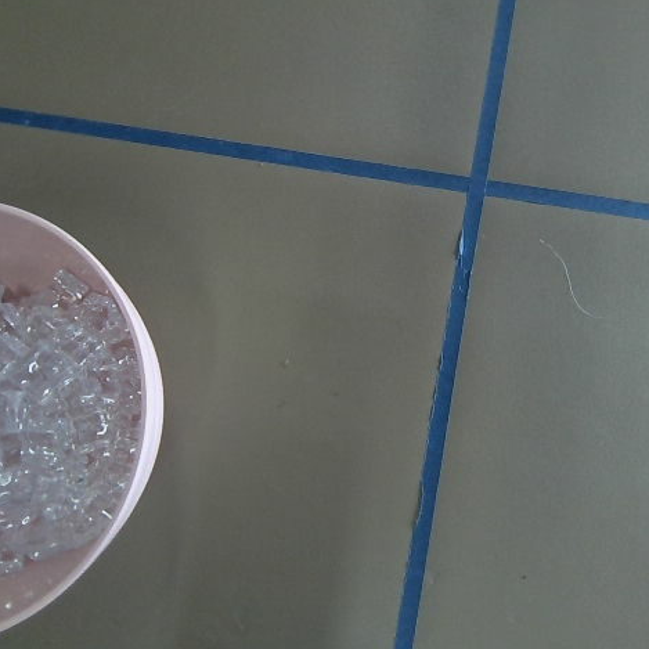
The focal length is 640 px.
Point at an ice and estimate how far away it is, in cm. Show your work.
Location: (36, 407)
Opposite edges: (35, 291), (35, 561)
Apparent size = 561 - 291 = 270 px
Actual size ~ 14.5 cm
Distance = focal length * actual size / apparent size = 640 * 14.5 / 270 = 34.4 cm
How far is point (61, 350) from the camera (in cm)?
34.3
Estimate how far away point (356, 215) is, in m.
0.393
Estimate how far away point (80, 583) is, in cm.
36.8
